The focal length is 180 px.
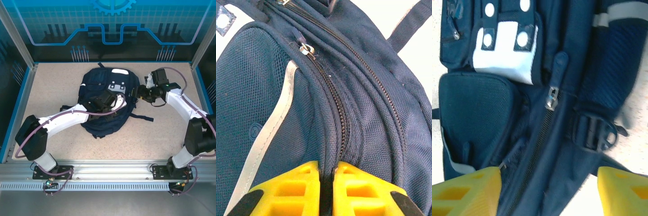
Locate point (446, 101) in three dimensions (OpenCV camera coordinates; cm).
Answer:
(-14.0, -1.0, 26.7)

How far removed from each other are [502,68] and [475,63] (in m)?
0.06

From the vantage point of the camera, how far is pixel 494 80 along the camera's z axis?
7.55 inches

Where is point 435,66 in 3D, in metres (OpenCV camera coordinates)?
(-0.282, -0.114, 0.485)

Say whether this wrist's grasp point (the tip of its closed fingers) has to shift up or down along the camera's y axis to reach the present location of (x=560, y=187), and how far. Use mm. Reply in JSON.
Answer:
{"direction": "down", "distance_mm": 38}

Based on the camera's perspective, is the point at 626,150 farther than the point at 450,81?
No

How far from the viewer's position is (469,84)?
0.745ft

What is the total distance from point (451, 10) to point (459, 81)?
134 mm

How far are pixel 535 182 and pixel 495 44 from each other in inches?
6.09

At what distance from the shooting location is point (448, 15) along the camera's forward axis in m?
0.30

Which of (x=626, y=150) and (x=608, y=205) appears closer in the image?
(x=608, y=205)

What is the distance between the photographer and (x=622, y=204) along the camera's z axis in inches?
2.40

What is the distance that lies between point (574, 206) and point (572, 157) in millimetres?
129

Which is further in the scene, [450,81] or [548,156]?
[450,81]

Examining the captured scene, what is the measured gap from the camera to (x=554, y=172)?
163 mm

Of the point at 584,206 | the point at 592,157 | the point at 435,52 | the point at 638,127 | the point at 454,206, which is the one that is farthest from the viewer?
the point at 435,52

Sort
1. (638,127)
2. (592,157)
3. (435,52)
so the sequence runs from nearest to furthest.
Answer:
(592,157) → (638,127) → (435,52)

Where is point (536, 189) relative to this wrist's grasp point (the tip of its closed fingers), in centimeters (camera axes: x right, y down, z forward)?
(-0.7, 3.9, 6.8)

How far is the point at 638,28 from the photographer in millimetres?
124

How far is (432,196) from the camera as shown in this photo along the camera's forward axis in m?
0.06

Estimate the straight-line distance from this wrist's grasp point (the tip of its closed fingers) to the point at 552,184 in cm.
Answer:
8.1

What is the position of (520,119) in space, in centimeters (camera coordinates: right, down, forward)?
(-1.9, 1.2, 17.7)

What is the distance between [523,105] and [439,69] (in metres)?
0.40

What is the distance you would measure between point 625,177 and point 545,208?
121mm

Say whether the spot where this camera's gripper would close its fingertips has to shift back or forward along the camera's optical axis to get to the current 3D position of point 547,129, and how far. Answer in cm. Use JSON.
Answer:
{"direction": "forward", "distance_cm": 6.2}

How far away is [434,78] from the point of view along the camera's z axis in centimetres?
49.2

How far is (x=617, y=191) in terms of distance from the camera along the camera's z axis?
65 millimetres
